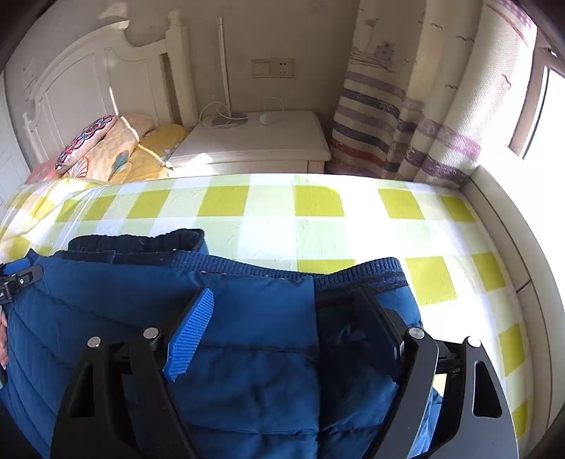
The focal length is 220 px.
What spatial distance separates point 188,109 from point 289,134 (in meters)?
0.504

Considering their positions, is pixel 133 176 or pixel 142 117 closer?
pixel 133 176

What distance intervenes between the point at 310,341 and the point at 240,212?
0.168 metres

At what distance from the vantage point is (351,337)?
0.369 ft

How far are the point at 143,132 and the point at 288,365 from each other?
1.036 meters

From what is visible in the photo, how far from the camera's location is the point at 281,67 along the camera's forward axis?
0.702m

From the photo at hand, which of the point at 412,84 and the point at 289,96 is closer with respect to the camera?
the point at 412,84

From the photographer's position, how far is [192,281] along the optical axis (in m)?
0.129

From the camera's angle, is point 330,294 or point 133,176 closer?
point 330,294

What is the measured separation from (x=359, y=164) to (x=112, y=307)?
709 millimetres

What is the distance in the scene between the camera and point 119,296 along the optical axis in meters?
0.114

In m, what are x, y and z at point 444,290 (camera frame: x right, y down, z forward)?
(0.169, 0.061, 0.175)

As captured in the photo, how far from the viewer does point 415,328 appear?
0.072 m

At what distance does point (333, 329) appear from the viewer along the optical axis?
0.394 ft

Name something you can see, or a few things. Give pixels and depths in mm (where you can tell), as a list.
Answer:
- ribbed band (360, 270)
- white headboard (88, 88)
- white nightstand (254, 141): 650 mm
- thin lamp (224, 70): 649 mm

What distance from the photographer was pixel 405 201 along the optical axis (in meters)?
0.260

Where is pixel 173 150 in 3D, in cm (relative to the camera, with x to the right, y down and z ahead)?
(-40.8, -30.3, 68.4)

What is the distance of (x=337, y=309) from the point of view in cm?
12.7
